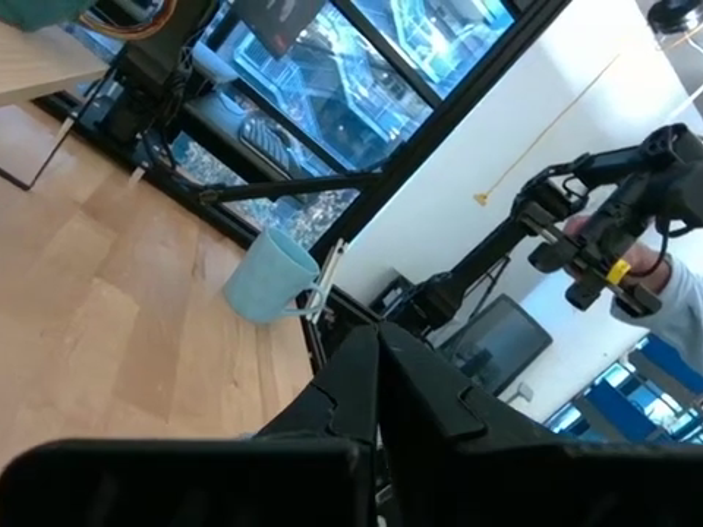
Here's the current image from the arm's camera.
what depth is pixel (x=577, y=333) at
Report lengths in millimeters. around 2823 mm
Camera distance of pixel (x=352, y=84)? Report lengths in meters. around 2.876 m
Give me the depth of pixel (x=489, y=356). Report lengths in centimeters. around 285.5 cm
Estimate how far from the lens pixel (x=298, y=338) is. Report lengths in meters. around 0.646 m
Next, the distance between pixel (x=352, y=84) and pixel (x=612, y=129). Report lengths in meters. around 1.530 m
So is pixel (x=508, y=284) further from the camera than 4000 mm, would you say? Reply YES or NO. NO
